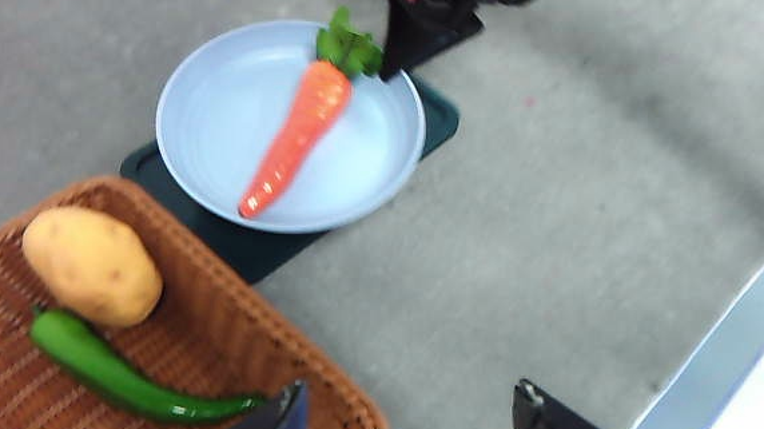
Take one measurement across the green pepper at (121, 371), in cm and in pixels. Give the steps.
Real size ≈ 14.0 cm
Opposite edges: (29, 331), (229, 418)
Size in pixels = √((229 - 29)² + (418 - 331)²) = 218 px
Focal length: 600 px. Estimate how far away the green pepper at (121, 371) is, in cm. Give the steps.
Distance = focal length · real size / size in pixels = 600 · 14.0 / 218 = 38.5 cm
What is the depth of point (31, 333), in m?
0.393
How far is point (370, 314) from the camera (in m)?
0.460
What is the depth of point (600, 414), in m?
0.434
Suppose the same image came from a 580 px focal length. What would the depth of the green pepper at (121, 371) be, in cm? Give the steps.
Distance = focal length · real size / size in pixels = 580 · 14.0 / 218 = 37.2 cm
